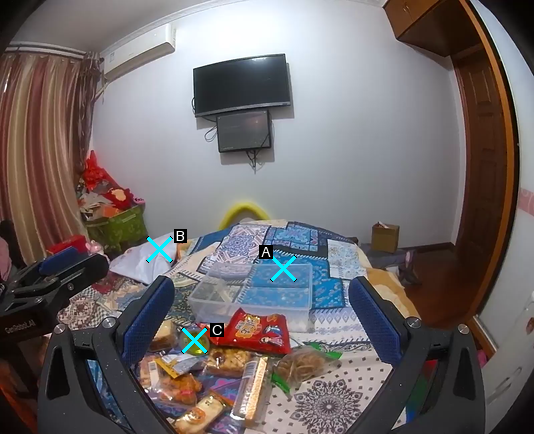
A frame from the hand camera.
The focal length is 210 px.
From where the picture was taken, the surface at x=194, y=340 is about 320 mm away.
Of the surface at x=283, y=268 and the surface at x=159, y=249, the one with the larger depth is the surface at x=159, y=249.
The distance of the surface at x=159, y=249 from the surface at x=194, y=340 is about 826 mm.
